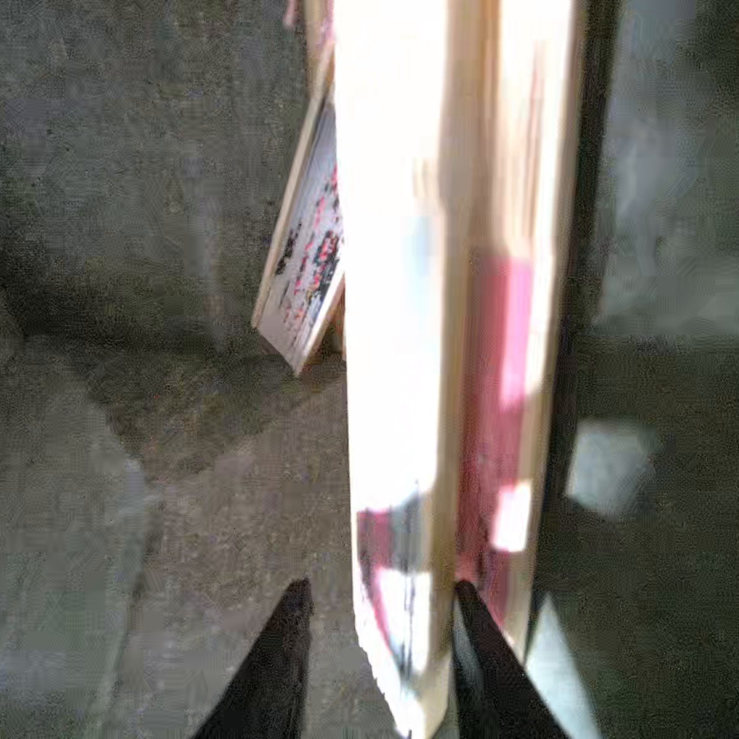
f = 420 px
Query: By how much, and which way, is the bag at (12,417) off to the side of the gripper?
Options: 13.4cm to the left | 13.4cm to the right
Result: 13.4cm to the left
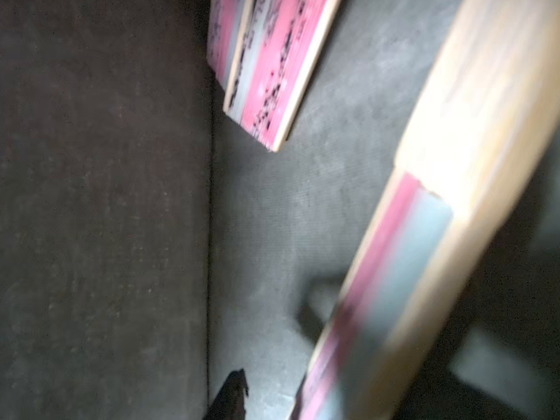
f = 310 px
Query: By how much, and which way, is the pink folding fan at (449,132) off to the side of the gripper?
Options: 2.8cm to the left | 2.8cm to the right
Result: 2.8cm to the right
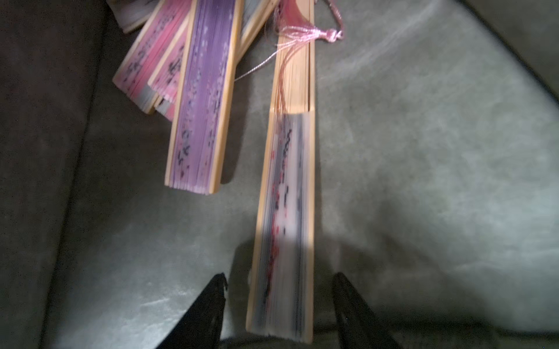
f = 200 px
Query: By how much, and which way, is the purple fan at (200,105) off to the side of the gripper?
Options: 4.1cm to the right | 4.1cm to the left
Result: 4.1cm to the left
